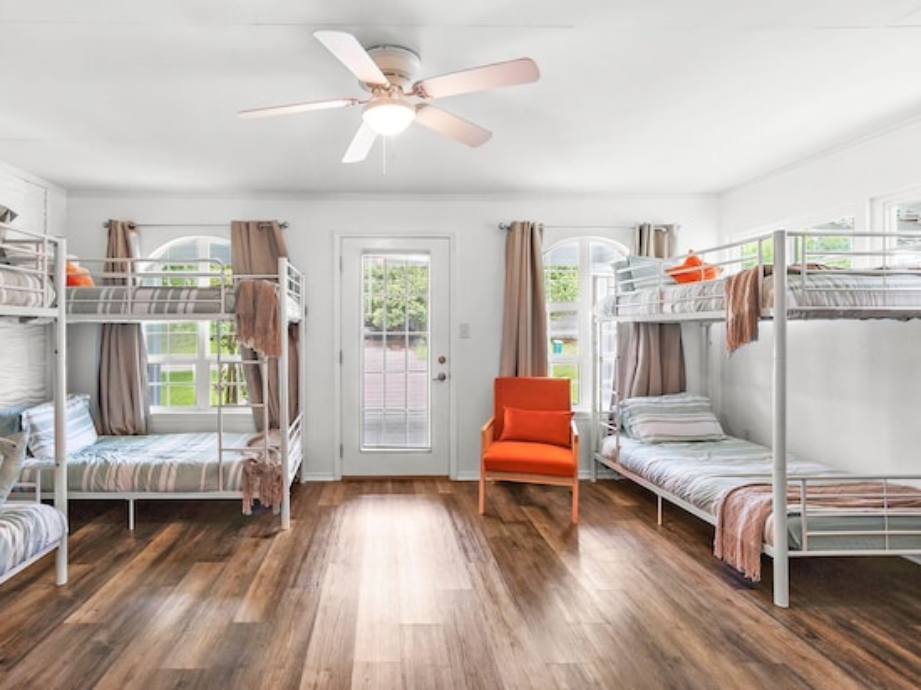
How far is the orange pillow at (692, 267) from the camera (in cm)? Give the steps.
Edges: (666, 271), (719, 271)
Physical size ≈ 36.7 cm
Apparent size = 719 - 666 = 53 px
Focal length ≈ 560 px
Distance from the camera = focal length * physical size / apparent size = 560 * 36.7 / 53 = 387.8 cm
